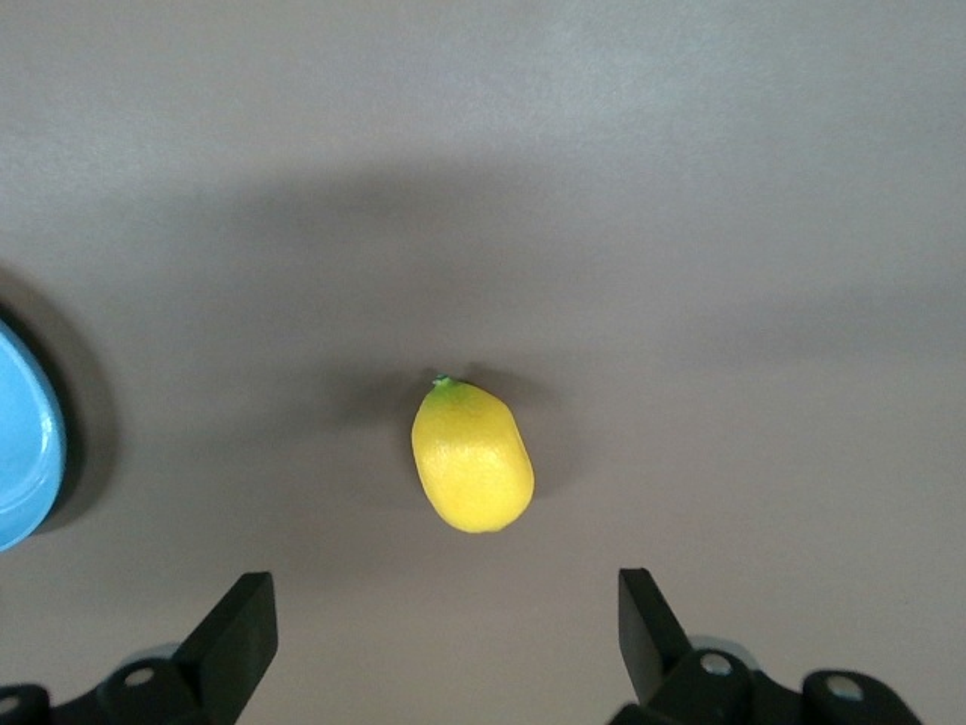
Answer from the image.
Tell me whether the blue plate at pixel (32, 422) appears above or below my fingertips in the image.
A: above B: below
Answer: A
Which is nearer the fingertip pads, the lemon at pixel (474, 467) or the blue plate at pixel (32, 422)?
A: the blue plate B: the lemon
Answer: B
